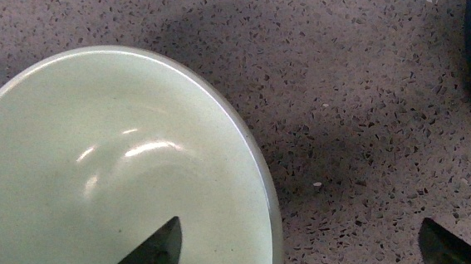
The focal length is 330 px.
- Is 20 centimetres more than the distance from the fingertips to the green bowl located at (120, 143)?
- yes
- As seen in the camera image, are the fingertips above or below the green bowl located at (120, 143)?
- below
